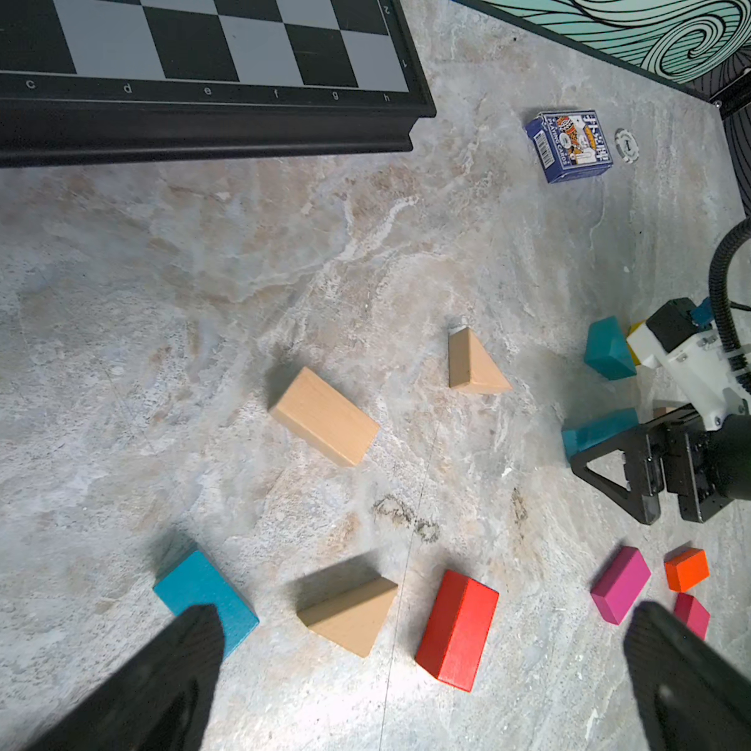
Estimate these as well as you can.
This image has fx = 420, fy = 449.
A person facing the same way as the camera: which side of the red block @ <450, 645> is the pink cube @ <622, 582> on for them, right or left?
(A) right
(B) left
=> A
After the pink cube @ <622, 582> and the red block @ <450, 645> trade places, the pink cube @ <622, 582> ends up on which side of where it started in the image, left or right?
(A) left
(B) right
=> A
